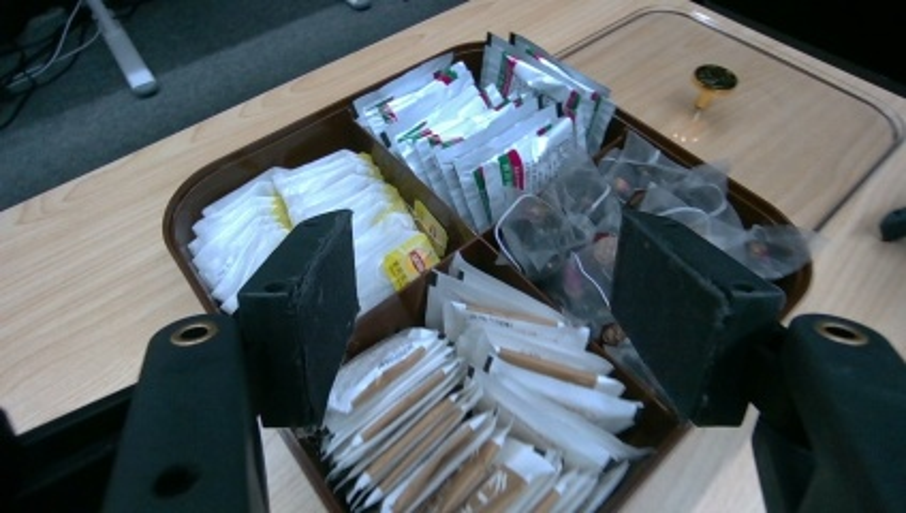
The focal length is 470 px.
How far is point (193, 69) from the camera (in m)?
1.468
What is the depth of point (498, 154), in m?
0.267
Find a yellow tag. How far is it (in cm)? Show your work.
Location: (411, 259)
Endpoints: (386, 277), (430, 246)
Size in pixels = √((430 − 386)² + (277 − 246)²) = 54 px
True size ≈ 3.1 cm
Depth = focal length × true size ÷ size in pixels = 470 × 3.1 ÷ 54 = 27.0 cm
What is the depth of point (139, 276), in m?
0.286
